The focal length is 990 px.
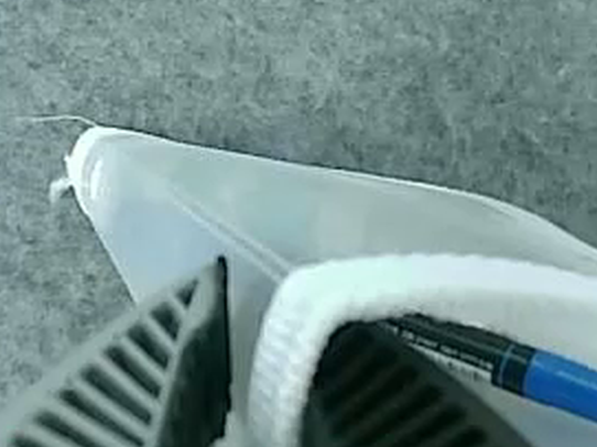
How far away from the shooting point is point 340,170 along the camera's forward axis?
0.30 m

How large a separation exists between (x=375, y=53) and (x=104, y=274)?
0.352 ft

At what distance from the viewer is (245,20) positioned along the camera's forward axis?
0.30m

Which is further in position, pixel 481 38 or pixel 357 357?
pixel 481 38

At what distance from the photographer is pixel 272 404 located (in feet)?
0.37

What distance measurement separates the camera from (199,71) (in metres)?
0.30

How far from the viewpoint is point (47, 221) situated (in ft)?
0.95

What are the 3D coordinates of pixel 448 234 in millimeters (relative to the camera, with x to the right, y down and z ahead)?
(43, 3, 286)

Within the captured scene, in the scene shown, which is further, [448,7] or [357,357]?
[448,7]

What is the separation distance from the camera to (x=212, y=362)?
4.92 inches

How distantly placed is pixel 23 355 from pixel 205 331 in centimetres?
17.6

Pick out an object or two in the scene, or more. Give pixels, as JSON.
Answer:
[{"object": "blue-capped pen", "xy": [529, 373]}]

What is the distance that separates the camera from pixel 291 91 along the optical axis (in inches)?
11.99

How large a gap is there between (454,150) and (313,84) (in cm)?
4.9

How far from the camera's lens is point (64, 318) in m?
0.29

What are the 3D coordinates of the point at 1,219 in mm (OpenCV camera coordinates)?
(-84, -1, 286)

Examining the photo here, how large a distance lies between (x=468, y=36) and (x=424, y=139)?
3.8cm
